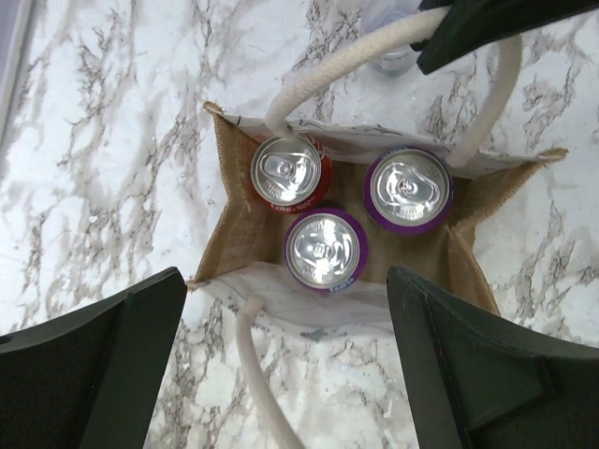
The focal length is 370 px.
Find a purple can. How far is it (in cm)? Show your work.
Location: (408, 186)
Edges: (363, 191), (452, 191)
Span in pixels = 452 − 363 = 89 px
True span ≈ 6.1 cm
Depth = focal length × true span ÷ span in pixels = 370 × 6.1 ÷ 89 = 25.4 cm
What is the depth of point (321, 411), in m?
0.38
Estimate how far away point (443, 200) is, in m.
0.25
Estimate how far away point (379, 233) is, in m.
0.37
